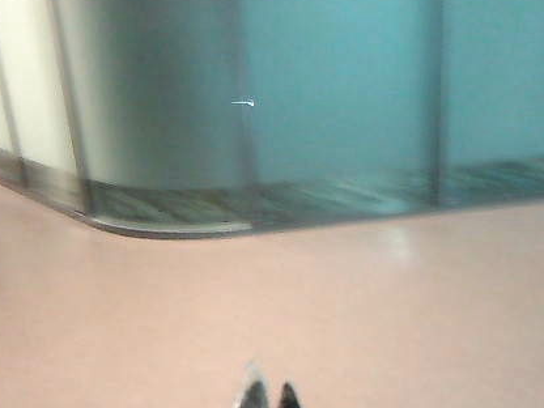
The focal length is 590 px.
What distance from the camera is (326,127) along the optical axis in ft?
9.22

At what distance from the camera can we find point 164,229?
292.5cm

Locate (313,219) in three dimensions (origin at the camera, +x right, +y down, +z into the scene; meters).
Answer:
(0.207, 0.076, 2.975)

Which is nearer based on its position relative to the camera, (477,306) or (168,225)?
(477,306)

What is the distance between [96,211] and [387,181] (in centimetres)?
148.7

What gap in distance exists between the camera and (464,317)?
2.04m

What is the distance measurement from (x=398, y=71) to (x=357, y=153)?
44.2 cm

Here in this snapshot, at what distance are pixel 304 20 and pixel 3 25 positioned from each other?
1.55 m

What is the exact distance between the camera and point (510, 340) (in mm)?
1903

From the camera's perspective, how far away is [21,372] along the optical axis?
199.2 cm

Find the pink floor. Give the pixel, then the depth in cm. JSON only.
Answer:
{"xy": [355, 327], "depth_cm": 204.2}

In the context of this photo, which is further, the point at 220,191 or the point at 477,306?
the point at 220,191

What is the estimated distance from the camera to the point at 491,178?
117.41 inches

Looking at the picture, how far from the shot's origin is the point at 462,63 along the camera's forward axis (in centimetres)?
274.7

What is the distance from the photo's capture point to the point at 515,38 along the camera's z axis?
273.1cm

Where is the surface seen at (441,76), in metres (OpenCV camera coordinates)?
(0.814, -0.614, 2.772)

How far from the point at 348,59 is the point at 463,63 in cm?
56.6
